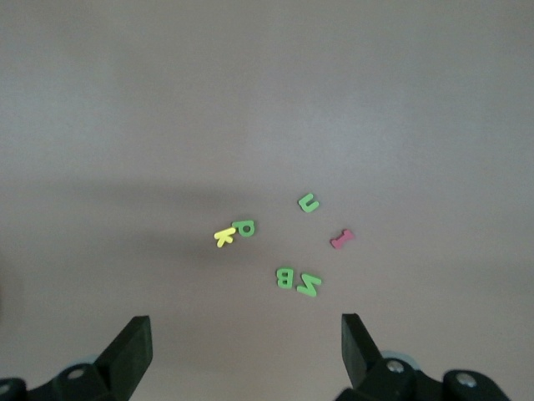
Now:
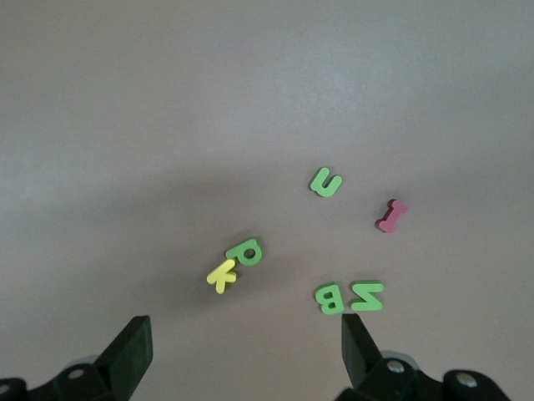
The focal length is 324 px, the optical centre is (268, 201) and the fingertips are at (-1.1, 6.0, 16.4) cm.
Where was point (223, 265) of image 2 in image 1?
[227, 229]
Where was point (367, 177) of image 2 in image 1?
[335, 209]
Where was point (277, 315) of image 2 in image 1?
[248, 276]
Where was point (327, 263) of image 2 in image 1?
[291, 254]
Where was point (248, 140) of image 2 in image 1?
[271, 160]
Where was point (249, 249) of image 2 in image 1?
[247, 226]
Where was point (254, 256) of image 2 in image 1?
[249, 232]
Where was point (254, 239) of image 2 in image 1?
[252, 221]
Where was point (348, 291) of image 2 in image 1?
[298, 277]
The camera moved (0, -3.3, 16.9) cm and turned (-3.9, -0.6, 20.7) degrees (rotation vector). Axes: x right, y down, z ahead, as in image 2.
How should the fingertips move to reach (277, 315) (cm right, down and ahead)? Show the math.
In image 1: (248, 276)
Lens distortion: small
Without the rotation = (248, 276) rotated by (3.9, 0.6, -20.7) degrees = (275, 255)
Parallax in y = 255 - 315 = -60 px
Pixels from centre = 255 - 201 = 54 px
Depth = (focal length · move down - pixels from centre · move ahead) / parallax = (324 · (-3.3) - 54 · 16.9) / (-60) = (-1069.2 - 912.6) / (-60) = -1981.8 / (-60) = 33.0 cm
Right of the camera = (x - centre x) · depth / focal length = (277 - 268) · 33.0 / 324 = 0.9 cm
Down from the camera = (y - centre y) · depth / focal length = (315 - 201) · 33.0 / 324 = 11.6 cm
Offset = (right, down, depth) - fingertips = (0.9, 11.6, 33.0) - (-1.1, 6.0, 16.4) = (2.0, 5.6, 16.6) cm
Between the fingers? no
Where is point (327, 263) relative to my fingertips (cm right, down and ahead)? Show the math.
In image 1: (291, 254)
Lens distortion: small
Without the rotation = (291, 254) rotated by (3.9, 0.6, -20.7) degrees = (307, 220)
Parallax in y = 220 - 263 = -43 px
Pixels from centre = 220 - 201 = 19 px
Depth = (focal length · move down - pixels from centre · move ahead) / parallax = (324 · (-3.3) - 19 · 16.9) / (-43) = (-1069.2 - 321.1) / (-43) = -1390.3 / (-43) = 32.3 cm
Right of the camera = (x - centre x) · depth / focal length = (327 - 268) · 32.3 / 324 = 5.9 cm
Down from the camera = (y - centre y) · depth / focal length = (263 - 201) · 32.3 / 324 = 6.2 cm
Offset = (right, down, depth) - fingertips = (5.9, 6.2, 32.3) - (-1.1, 6.0, 16.4) = (7.0, 0.2, 15.9) cm
Between the fingers? no
